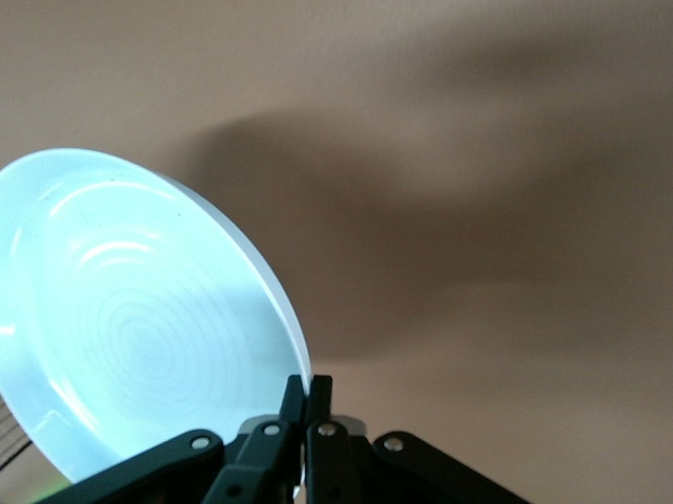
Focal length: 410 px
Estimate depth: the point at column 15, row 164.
6.0 inches

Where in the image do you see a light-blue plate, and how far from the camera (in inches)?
column 138, row 327, 7.4 inches

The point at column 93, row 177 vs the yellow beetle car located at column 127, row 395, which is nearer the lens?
Not found

